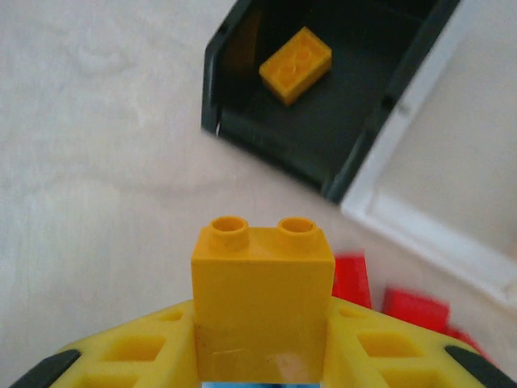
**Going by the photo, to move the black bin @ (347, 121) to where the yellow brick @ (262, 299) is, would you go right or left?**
Left.

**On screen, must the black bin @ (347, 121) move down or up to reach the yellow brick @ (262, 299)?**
Down.

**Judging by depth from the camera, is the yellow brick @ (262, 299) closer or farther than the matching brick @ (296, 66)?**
Closer.

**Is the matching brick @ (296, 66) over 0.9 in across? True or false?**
True.

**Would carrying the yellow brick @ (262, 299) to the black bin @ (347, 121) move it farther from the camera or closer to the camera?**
Farther.

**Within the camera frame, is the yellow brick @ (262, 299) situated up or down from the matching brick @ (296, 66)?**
Down.

